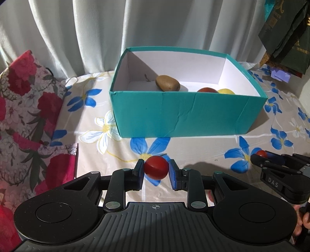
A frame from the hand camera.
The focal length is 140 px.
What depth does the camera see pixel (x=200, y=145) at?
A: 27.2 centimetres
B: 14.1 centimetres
A
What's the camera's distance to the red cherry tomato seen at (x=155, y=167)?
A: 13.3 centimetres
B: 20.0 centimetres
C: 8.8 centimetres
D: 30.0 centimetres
A
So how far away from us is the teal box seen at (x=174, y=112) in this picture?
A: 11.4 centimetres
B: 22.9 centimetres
B
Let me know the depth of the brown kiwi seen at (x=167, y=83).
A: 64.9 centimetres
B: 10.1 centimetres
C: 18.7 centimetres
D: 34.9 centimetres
D
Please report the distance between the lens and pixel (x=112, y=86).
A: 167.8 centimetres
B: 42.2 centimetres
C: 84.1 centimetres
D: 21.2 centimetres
D
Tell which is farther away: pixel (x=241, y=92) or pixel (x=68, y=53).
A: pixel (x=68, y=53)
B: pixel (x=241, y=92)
A
